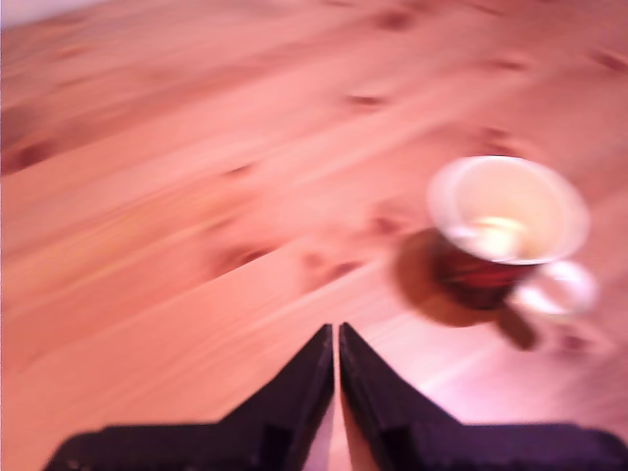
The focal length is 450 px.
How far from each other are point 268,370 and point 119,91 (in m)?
0.314

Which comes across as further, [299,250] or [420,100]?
[420,100]

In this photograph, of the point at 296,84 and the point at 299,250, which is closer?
the point at 299,250

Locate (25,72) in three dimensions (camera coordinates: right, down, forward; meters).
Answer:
(-0.293, -0.167, 0.455)

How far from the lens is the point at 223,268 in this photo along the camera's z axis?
0.334 m

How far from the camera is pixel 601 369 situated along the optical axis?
0.289m

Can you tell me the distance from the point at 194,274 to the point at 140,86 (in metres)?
0.221

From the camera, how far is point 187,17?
1.636 feet

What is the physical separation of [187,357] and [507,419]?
0.679 feet

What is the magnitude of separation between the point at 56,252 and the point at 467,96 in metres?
0.382

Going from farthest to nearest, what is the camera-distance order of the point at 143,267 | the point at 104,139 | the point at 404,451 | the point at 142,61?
the point at 142,61 > the point at 104,139 > the point at 143,267 > the point at 404,451

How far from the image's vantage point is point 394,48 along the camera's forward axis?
46.6 centimetres

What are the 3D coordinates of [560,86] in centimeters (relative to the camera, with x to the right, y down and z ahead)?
(23.8, -14.3, 43.1)

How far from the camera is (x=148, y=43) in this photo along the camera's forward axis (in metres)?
0.475

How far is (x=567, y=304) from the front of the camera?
31.2 centimetres

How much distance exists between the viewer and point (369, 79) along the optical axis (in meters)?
0.442

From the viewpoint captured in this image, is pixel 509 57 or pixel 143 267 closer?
pixel 143 267

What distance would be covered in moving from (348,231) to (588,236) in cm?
18.2

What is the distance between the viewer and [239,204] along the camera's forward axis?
14.35 inches

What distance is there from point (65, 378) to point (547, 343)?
12.53 inches

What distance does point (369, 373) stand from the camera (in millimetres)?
98

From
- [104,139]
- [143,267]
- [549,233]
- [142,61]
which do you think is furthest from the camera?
[142,61]

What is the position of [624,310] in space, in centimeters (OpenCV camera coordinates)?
(21.6, 5.2, 31.0)
